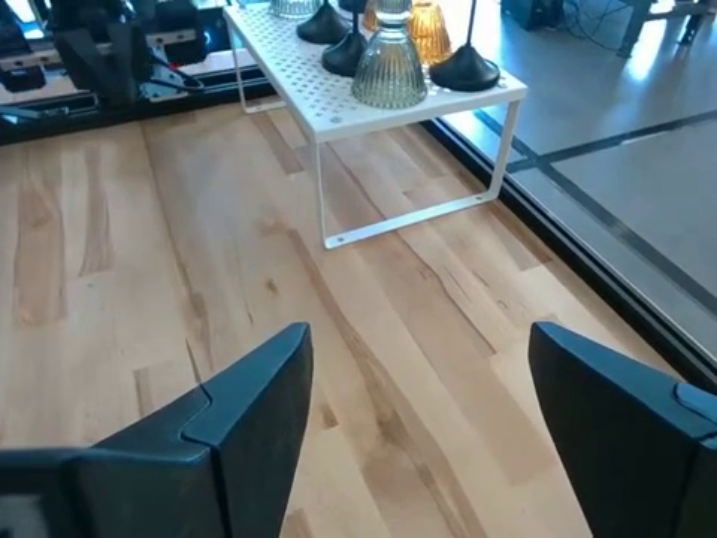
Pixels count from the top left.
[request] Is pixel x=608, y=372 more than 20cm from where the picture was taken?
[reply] no
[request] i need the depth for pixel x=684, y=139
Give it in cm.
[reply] 224.9
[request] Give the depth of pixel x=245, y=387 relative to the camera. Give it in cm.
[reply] 7.4
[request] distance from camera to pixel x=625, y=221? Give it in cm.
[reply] 182.6
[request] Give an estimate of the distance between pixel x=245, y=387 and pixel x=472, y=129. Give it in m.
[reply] 0.623
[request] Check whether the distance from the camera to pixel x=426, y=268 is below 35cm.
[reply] no
